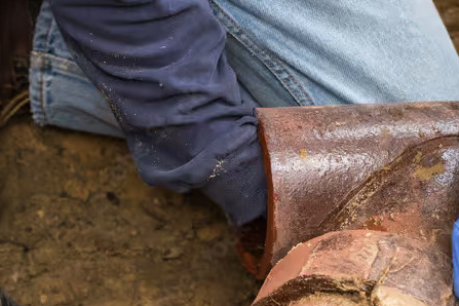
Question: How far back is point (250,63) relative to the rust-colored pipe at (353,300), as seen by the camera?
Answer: ~27.9 centimeters

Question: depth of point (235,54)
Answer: ~115.7 centimeters

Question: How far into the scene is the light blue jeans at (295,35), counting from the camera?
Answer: ~114.3 centimeters

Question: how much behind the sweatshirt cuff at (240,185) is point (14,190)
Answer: ~26.3 centimeters

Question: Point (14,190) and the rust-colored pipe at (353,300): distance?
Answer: ~57.3 centimeters

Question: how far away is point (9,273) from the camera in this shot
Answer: ~122.6 centimeters

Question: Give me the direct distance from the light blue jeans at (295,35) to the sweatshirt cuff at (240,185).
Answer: ~18.7 centimeters

